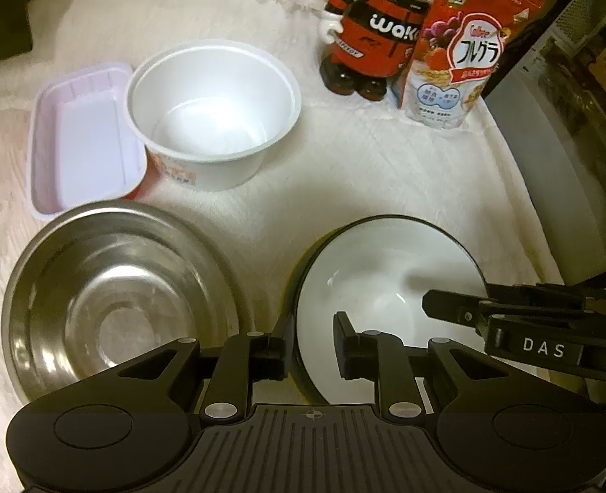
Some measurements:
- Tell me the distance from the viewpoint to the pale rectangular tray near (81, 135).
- Approximately 251mm.
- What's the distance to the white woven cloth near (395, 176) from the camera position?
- Approximately 344mm.
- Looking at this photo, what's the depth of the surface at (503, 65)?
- Approximately 366mm.
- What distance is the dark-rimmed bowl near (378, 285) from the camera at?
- Approximately 201mm.
